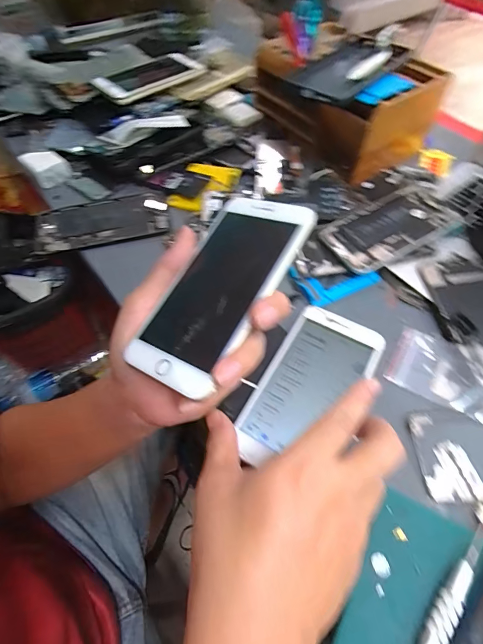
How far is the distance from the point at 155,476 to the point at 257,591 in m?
0.43

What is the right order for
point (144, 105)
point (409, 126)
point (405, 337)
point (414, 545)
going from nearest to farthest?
point (414, 545), point (405, 337), point (409, 126), point (144, 105)

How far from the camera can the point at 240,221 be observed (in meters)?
0.27

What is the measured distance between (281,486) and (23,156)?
1.695 ft

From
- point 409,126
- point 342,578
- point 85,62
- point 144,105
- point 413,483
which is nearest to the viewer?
point 342,578

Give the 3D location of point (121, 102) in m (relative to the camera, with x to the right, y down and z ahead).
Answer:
(-0.169, -0.309, 0.502)

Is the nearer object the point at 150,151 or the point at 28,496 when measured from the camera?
the point at 28,496

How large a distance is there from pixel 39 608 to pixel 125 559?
0.16 meters

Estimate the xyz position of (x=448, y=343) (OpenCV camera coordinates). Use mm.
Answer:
(192, 20, 329)

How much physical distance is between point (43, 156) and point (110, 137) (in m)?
0.09

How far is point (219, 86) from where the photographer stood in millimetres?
553

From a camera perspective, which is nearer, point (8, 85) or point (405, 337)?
point (405, 337)

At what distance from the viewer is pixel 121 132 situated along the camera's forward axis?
463 millimetres

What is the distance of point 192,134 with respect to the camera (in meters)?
0.48

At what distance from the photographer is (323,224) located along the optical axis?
41.0 cm

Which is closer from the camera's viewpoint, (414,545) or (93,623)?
(414,545)

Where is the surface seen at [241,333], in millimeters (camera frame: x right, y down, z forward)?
(0, 7, 221)

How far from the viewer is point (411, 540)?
0.24 m

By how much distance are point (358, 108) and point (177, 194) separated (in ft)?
0.78

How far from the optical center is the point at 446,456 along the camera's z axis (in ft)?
0.93

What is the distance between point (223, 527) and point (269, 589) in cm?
3.6

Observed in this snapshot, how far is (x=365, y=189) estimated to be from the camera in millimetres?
453

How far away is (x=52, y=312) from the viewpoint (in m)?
0.88
